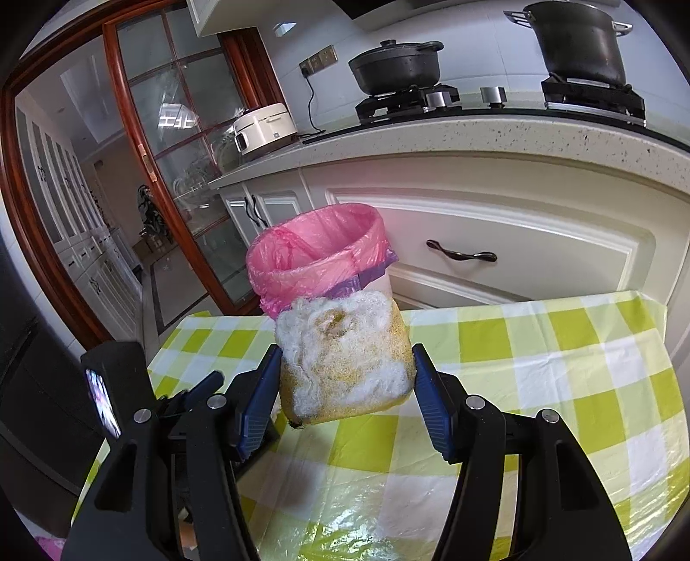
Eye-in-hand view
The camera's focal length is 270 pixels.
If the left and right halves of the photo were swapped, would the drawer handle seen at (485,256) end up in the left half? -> yes
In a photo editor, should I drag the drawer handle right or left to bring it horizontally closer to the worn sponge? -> left
